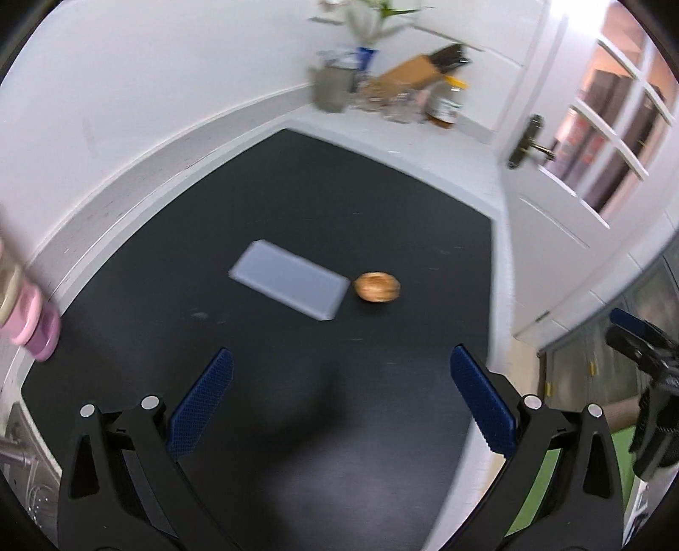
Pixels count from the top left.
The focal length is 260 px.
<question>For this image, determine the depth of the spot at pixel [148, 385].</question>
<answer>17.1 cm.</answer>
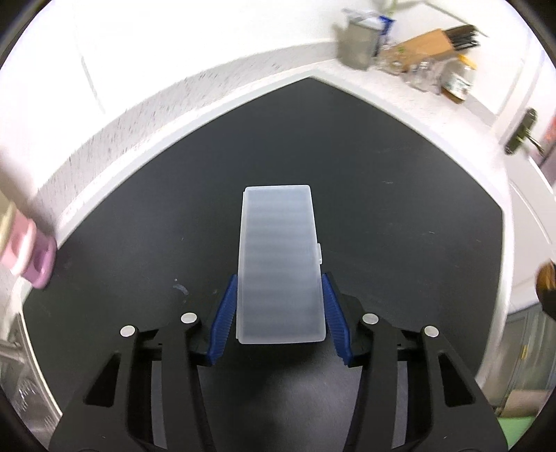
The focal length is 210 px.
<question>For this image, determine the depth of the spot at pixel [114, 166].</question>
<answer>22.0 cm.</answer>
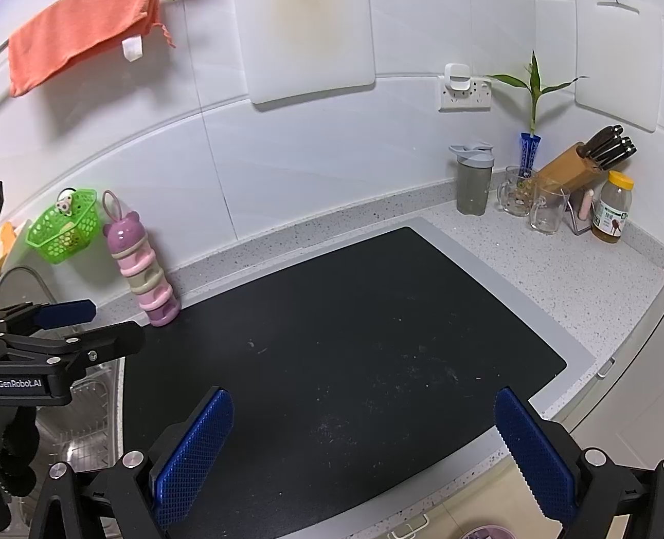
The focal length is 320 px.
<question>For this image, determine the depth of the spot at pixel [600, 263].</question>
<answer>50.4 cm.</answer>
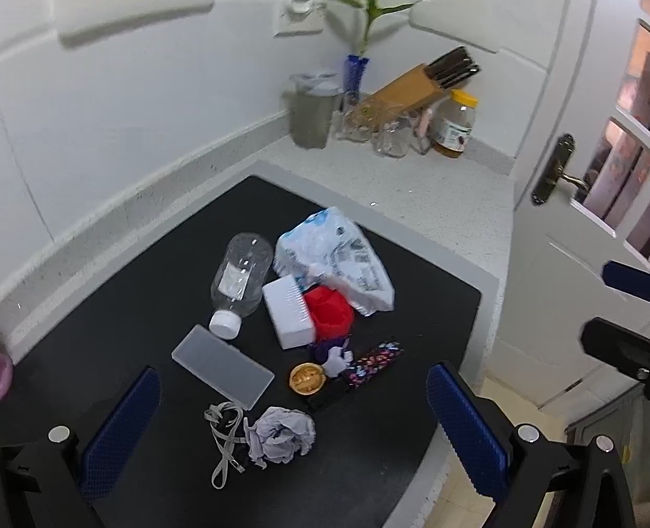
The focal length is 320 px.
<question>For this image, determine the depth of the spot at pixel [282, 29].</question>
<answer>48.8 cm.</answer>
